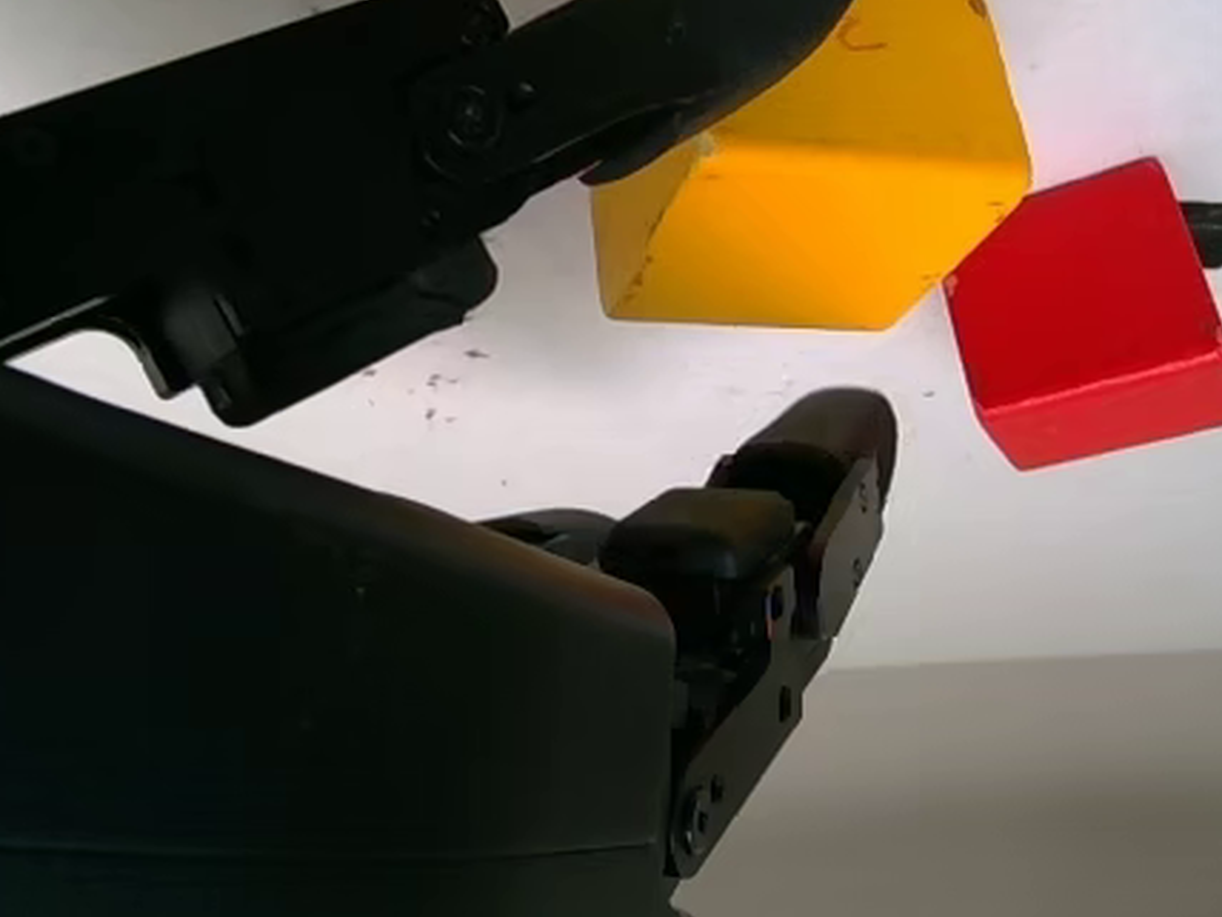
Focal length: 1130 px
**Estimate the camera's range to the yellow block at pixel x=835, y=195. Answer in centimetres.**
14.9

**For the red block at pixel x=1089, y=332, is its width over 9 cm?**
No

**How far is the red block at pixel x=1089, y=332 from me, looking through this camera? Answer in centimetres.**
22.1

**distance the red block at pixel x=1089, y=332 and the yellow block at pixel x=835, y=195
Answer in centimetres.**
10.1

